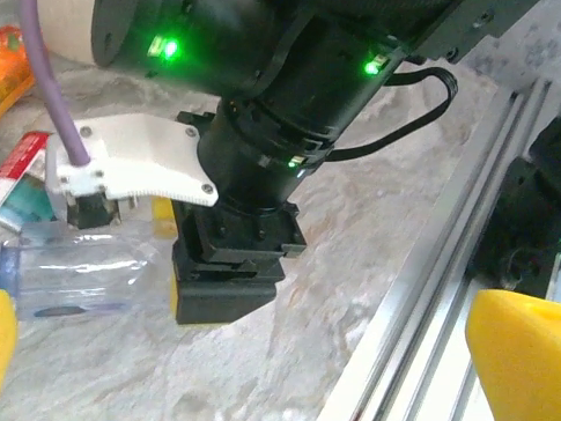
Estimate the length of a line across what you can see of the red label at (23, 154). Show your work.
Physical span ~ 4.8 cm
Opposite edges: (6, 177), (41, 132)
Span in the image = sqrt((41 - 6)**2 + (177 - 132)**2) = 57 px
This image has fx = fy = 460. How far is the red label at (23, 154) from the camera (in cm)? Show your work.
Distance from the camera = focal length * physical span / span in the image = 460 * 4.8 / 57 = 38.7 cm
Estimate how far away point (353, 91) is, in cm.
18.4
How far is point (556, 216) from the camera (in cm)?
42.4
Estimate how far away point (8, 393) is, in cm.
31.0
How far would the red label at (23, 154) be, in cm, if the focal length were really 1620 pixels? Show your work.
Distance from the camera = focal length * physical span / span in the image = 1620 * 4.8 / 57 = 136.4 cm
